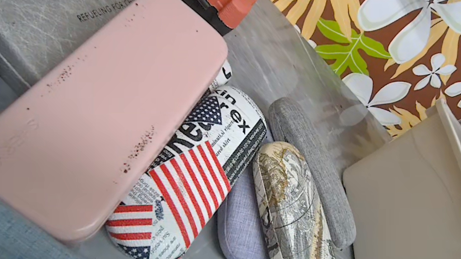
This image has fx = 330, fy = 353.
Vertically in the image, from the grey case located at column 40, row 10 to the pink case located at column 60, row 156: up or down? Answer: down
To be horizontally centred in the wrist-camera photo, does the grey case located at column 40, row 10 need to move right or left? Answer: right
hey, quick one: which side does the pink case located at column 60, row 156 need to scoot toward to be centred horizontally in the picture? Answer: right
